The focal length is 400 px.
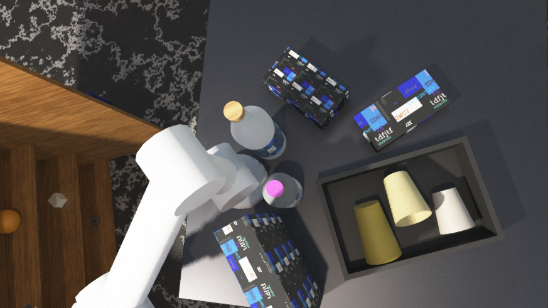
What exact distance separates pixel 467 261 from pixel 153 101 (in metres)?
1.595

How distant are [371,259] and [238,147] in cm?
37.5

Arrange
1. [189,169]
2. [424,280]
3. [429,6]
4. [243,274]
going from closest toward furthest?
[189,169]
[243,274]
[424,280]
[429,6]

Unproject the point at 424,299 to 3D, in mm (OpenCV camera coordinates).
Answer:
(302, 292, 803)

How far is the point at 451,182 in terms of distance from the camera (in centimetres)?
82.1

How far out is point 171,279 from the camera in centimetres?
182.7

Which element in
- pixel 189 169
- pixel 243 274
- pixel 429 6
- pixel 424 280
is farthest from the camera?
pixel 429 6

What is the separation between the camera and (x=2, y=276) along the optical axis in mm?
1431

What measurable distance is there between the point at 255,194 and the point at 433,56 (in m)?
0.486

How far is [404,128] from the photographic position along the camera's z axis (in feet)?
2.690

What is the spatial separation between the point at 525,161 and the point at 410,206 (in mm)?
283

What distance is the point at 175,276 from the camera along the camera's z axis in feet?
5.988

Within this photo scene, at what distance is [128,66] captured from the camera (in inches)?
79.45

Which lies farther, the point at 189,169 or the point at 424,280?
the point at 424,280

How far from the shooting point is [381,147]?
32.41 inches

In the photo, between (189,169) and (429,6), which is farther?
(429,6)

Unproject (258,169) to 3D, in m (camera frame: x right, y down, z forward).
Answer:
(-0.034, 0.033, 0.864)

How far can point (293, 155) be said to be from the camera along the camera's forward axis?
35.04 inches

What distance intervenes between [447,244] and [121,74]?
1757 millimetres

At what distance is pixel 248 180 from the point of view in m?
0.731

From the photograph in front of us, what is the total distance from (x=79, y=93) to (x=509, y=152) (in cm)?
111.8

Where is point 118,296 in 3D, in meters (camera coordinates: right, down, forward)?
(-0.236, 0.216, 0.607)
